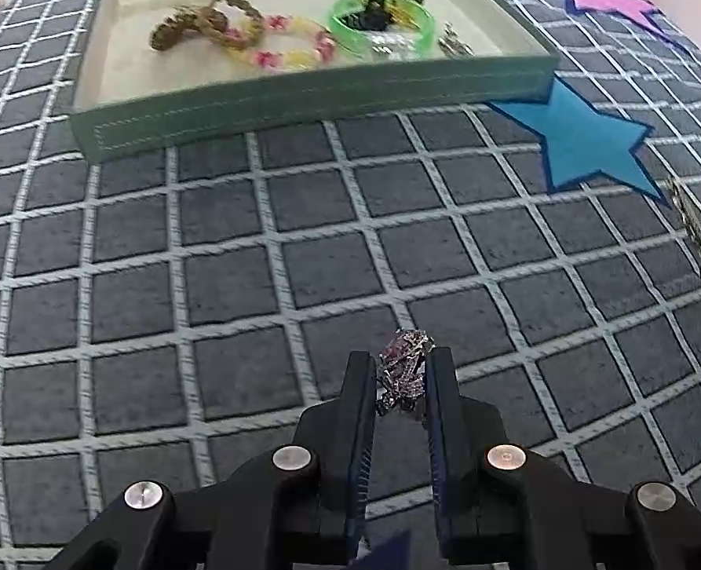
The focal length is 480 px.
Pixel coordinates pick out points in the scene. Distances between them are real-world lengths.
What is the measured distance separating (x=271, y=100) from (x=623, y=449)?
22.7cm

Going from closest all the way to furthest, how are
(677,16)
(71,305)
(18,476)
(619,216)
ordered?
1. (18,476)
2. (71,305)
3. (619,216)
4. (677,16)

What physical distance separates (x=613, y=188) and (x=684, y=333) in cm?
9.6

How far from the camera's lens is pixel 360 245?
210 millimetres

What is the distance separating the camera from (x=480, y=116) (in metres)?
0.269

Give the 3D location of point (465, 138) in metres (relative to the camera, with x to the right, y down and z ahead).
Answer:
(0.063, -0.081, 0.255)

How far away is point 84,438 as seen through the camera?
0.152 meters

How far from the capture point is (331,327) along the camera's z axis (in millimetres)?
187

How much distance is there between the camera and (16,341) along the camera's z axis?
168 mm

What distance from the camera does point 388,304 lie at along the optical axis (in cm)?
19.4

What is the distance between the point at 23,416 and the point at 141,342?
0.196 ft

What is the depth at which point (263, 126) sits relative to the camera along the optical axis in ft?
0.794

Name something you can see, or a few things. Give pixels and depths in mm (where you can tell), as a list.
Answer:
- small sparkly brooch (401, 380): 126 mm
- grey checked cloth (162, 300): 186 mm
- green tray (319, 100): 238 mm
- green bangle (385, 17)
- brown bead bracelet (197, 25)

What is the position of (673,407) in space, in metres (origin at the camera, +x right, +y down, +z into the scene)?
(0.139, 0.058, 0.174)

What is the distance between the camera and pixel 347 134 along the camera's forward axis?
0.814 feet

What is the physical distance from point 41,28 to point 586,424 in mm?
459

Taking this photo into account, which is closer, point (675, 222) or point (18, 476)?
point (18, 476)

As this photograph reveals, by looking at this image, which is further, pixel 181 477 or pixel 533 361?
pixel 533 361
